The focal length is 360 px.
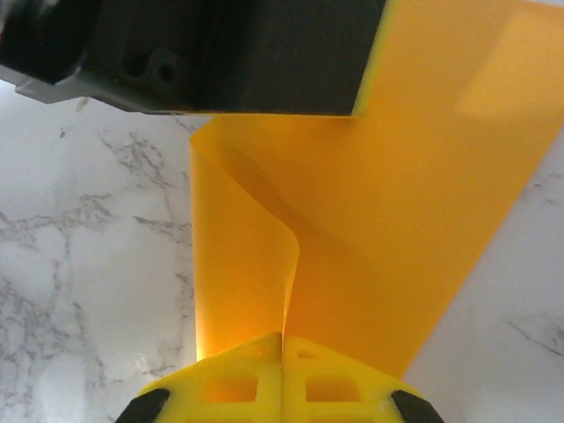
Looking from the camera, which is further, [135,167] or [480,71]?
[135,167]

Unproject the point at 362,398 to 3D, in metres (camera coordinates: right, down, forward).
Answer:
(0.014, 0.033, 0.063)

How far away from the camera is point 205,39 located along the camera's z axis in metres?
0.07

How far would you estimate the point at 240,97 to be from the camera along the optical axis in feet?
0.21

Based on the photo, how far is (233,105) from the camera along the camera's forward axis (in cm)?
6.3

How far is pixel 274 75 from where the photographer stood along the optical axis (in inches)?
2.60

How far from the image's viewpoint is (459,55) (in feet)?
0.39

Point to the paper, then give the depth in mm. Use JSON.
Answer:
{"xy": [253, 258], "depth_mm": 114}

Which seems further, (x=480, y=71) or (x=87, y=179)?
(x=87, y=179)

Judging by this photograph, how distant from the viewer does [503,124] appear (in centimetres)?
10.8

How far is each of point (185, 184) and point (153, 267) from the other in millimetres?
32

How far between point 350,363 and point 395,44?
10.6cm

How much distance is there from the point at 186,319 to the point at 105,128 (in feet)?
0.29

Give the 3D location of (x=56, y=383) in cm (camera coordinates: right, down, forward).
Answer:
(-7.6, 5.8, 11.8)

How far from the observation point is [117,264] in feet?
0.41

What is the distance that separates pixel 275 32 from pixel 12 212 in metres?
0.14

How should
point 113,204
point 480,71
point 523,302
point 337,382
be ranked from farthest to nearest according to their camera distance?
1. point 113,204
2. point 480,71
3. point 523,302
4. point 337,382

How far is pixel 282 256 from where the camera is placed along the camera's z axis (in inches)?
4.41
